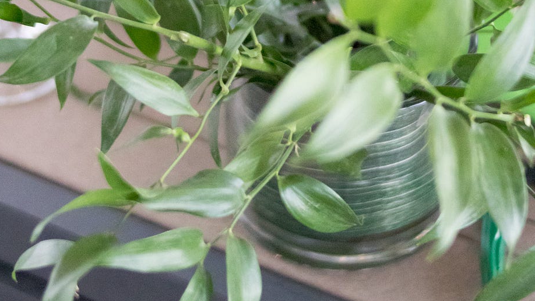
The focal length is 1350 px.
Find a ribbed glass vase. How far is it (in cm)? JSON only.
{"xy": [368, 194], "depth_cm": 80.6}
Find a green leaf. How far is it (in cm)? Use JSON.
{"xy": [451, 172], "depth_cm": 59.4}
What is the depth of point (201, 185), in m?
0.658
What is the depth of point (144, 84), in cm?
66.0
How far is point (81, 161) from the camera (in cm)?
95.5
